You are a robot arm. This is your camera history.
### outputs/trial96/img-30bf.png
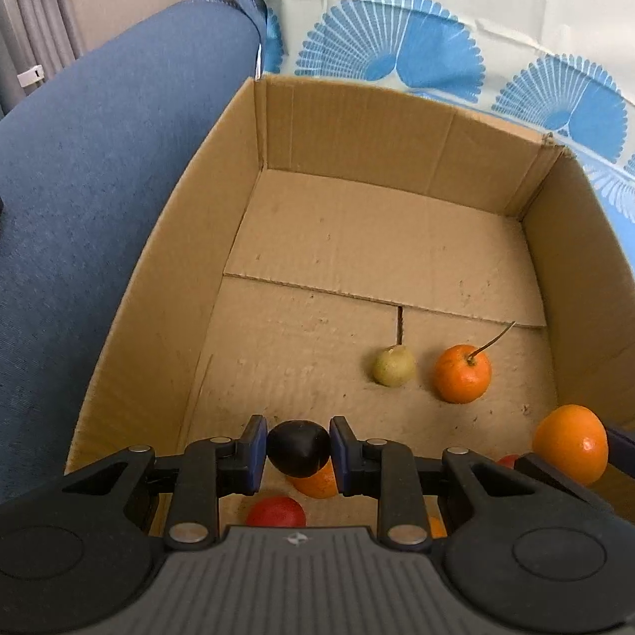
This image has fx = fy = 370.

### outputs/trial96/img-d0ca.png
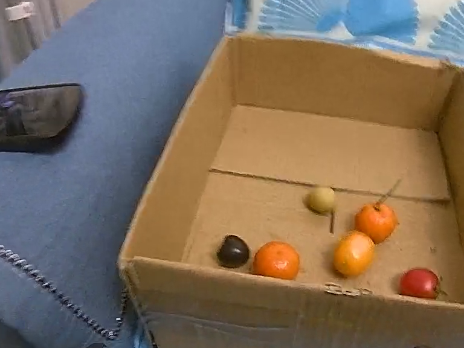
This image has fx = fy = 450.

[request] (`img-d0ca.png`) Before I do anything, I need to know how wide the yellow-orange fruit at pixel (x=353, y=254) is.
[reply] 0.035 meters.
